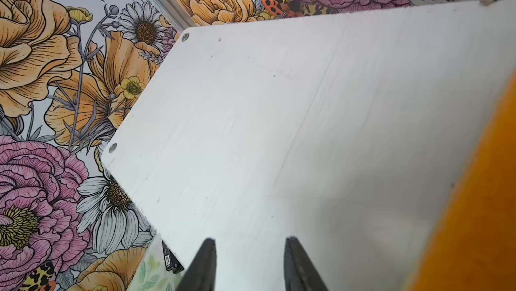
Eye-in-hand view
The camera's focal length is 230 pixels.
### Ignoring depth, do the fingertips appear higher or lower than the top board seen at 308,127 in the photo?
Lower

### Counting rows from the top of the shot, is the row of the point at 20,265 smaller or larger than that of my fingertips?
Larger

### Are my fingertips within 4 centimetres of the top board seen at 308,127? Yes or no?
No

